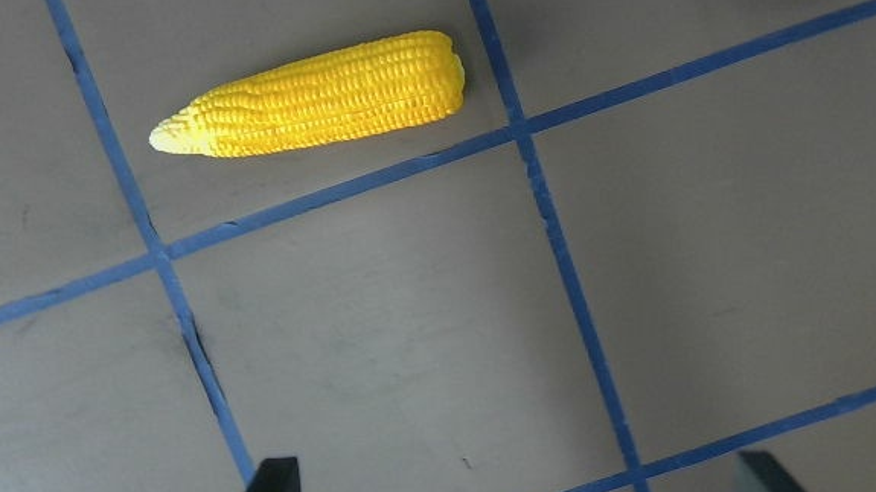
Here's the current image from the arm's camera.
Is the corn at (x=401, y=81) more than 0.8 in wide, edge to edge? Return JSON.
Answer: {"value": true}
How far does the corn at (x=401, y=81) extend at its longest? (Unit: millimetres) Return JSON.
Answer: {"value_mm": 185}
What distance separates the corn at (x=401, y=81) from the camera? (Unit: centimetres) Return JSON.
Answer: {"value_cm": 38.3}
